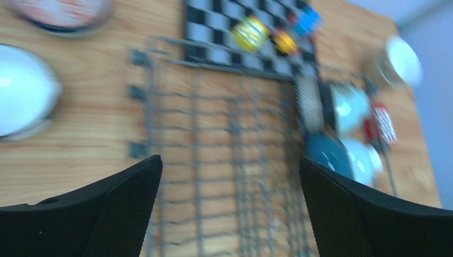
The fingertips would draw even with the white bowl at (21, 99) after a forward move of 4.3 inches.
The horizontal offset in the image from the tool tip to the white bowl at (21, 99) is 9.5 inches to the left.
